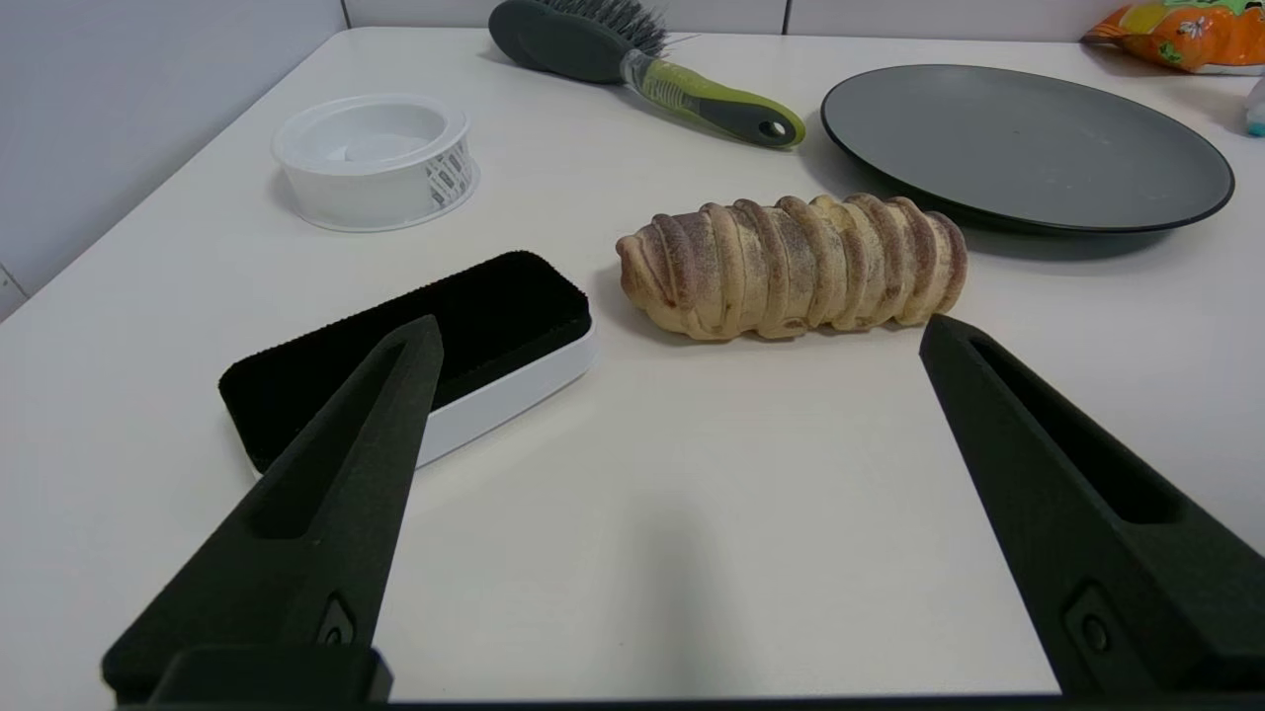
For the striped bread roll at (779, 270), the width is 5.9 cm.
The depth at the round white container at (388, 161) is 31.9 cm.
The longest visible dimension of the striped bread roll at (779, 270) is 14.2 cm.
